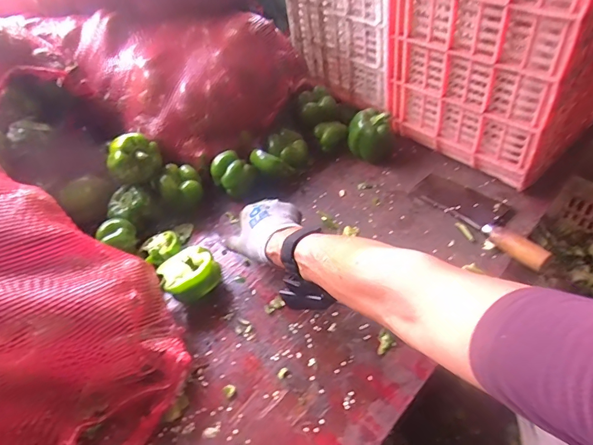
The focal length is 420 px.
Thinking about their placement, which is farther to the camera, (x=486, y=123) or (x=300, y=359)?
(x=486, y=123)

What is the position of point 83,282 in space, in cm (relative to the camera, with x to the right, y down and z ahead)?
(-24.9, 7.1, 49.8)

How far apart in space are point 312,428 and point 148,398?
20.3cm

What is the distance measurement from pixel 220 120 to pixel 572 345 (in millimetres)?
660

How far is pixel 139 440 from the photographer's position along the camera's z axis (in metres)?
0.497

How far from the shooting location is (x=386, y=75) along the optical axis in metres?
0.781

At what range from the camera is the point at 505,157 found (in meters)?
0.688

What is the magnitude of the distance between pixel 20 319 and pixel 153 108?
465mm

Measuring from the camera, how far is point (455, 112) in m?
0.706

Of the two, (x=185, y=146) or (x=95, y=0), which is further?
(x=95, y=0)

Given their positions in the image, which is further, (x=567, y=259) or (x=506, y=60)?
(x=567, y=259)

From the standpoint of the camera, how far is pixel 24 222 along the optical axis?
19.60 inches

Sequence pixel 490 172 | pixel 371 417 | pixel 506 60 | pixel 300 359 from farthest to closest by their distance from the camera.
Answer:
pixel 490 172
pixel 506 60
pixel 300 359
pixel 371 417

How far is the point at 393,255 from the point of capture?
1.215 feet

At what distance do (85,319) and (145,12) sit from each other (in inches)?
26.87

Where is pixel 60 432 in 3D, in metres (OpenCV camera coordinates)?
(-0.258, 0.230, 0.466)

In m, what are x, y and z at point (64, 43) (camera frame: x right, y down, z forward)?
(-0.473, -0.365, 0.867)

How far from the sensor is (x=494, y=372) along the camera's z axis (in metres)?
0.265

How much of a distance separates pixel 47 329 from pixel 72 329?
2.3 centimetres

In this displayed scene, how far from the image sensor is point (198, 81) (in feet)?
2.452

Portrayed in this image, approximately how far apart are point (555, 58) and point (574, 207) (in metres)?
0.376

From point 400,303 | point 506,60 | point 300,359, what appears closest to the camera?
point 400,303

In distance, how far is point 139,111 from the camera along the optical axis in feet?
2.619
